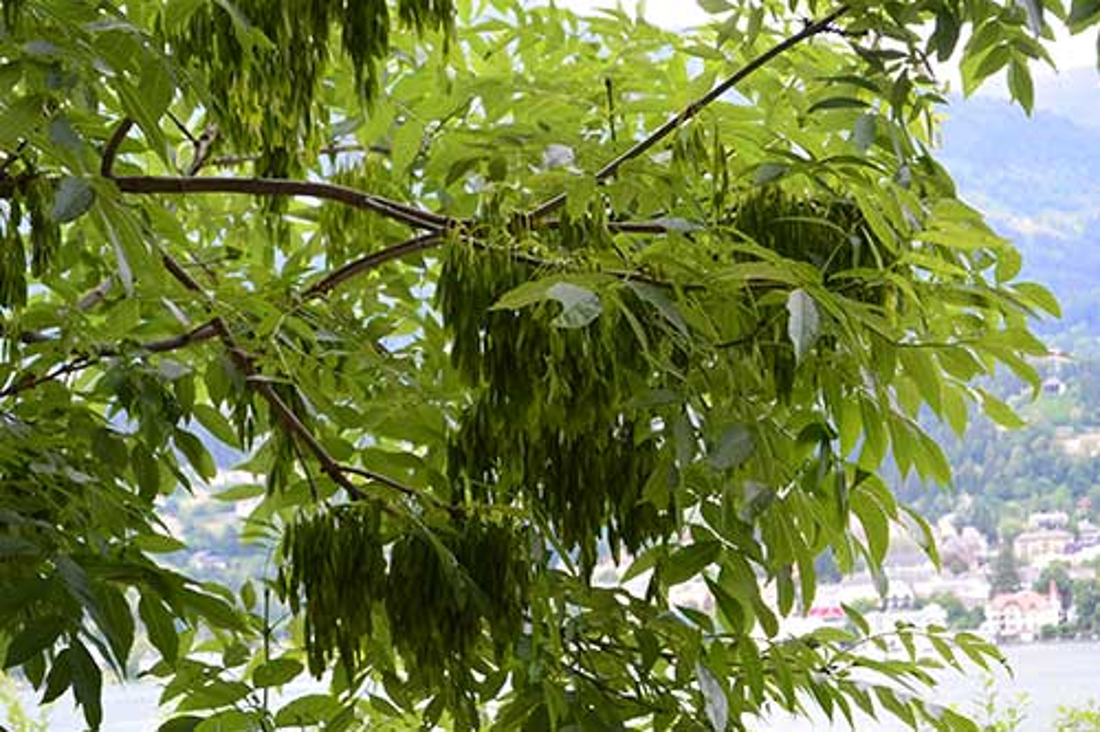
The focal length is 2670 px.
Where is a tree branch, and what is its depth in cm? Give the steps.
Pixel: (289, 190)
Edge pixels: (117, 176), (456, 220)
Size in pixels = sqrt((456 - 117)^2 + (220 - 176)^2) = 342 px
True size ≈ 30.3 cm
Distance from the camera = focal length * true size / size in pixels = 2670 * 30.3 / 342 = 236.6 cm
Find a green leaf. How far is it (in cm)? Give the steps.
Pixel: (562, 293)
Edge pixels: (504, 293), (601, 308)
Size in pixels = sqrt((601 - 504)^2 + (308 - 293)^2) = 98 px
True size ≈ 7.3 cm
Distance from the camera = focal length * true size / size in pixels = 2670 * 7.3 / 98 = 198.9 cm
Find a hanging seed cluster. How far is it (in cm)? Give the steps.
Pixel: (548, 409)
Edge pixels: (460, 242), (632, 550)
Size in pixels = sqrt((632 - 460)^2 + (550 - 242)^2) = 353 px
True size ≈ 28.4 cm
Distance from the camera = focal length * true size / size in pixels = 2670 * 28.4 / 353 = 214.8 cm
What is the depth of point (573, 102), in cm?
282.7
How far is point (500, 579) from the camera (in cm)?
220.5
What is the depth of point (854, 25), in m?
2.362
